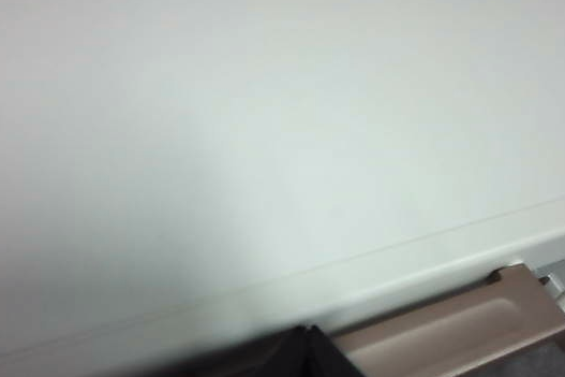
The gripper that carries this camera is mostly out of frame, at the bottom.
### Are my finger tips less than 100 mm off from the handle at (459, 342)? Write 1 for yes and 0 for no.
1

